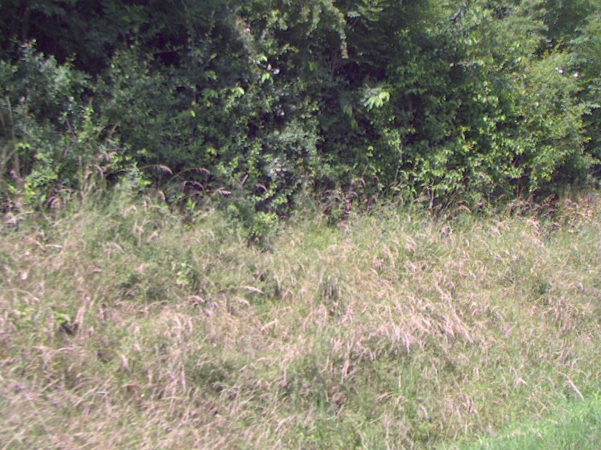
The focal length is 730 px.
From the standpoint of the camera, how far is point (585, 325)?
8.51 metres

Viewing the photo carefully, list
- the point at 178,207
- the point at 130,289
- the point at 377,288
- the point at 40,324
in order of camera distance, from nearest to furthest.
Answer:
the point at 40,324 → the point at 130,289 → the point at 377,288 → the point at 178,207

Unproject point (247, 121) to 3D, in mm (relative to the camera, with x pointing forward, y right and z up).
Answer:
(9241, -680, 1260)

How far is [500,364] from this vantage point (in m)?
7.39

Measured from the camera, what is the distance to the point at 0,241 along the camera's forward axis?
5.92 m

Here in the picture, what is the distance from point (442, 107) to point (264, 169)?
3991 millimetres

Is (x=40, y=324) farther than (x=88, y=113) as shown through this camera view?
No

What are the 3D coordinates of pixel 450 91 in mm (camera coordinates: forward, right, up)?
(11978, 2380, 2051)

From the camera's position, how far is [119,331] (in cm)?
520

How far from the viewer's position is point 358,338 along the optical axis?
6289mm

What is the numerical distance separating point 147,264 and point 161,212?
159cm

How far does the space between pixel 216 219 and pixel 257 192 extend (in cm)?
224

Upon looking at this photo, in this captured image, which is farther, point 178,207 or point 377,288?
point 178,207

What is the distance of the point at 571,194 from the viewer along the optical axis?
14723 millimetres

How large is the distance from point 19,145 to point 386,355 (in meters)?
3.97

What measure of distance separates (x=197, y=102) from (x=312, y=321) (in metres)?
3.15

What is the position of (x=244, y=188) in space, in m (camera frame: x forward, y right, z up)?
(8.95, -0.69, 0.44)

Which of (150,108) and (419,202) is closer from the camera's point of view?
(150,108)

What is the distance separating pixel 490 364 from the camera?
7500 mm

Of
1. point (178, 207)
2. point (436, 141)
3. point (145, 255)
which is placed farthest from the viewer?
point (436, 141)

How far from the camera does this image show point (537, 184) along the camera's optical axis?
43.0 feet

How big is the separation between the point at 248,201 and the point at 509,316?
3385 millimetres

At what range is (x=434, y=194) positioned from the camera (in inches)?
448
